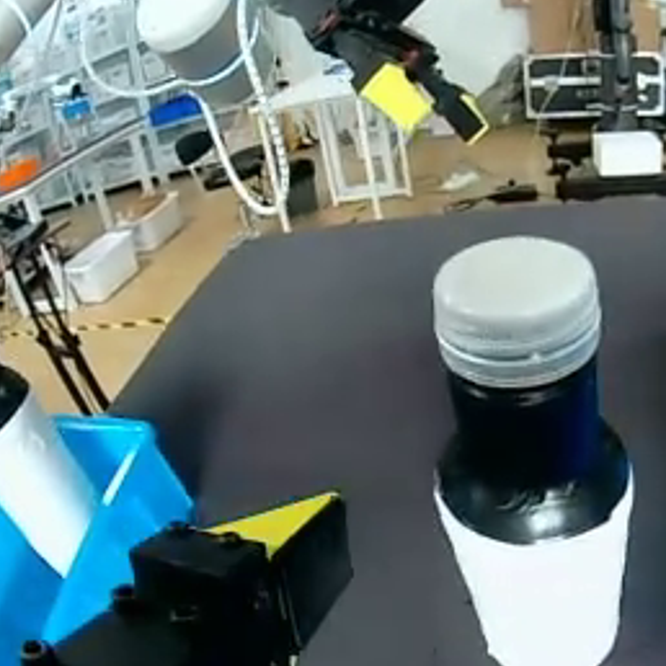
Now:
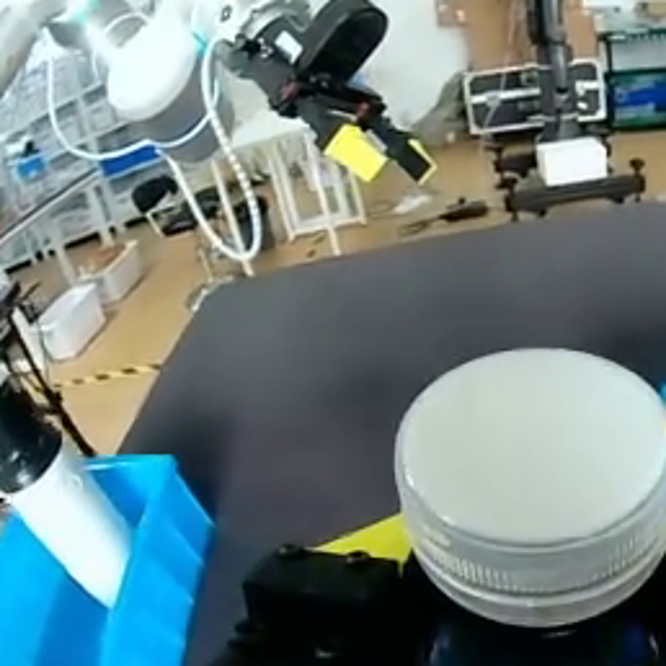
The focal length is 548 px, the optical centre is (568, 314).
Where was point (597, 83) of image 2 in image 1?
[658, 79]
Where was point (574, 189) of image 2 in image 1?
[627, 182]
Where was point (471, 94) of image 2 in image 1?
[530, 76]
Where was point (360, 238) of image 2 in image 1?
[403, 209]
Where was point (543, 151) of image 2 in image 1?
[599, 140]
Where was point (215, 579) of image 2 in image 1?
hidden
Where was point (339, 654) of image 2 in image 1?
on the gripper
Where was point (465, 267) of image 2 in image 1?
hidden
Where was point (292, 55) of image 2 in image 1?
out of view
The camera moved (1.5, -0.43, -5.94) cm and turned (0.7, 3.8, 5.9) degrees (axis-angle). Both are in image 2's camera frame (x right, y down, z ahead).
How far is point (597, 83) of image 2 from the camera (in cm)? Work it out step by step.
In image 1: (658, 79)
Lens distortion: too large to triangulate
Estimated depth ~ 347.8 cm
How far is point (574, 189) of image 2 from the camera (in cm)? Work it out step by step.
In image 1: (627, 182)
Lens distortion: small
Without the rotation = (627, 182) rotated by (-0.7, -3.8, -5.9) degrees = (577, 186)
Shift in x = 577 - 574 = 3 px, too small to triangulate
Estimated depth ~ 247.6 cm
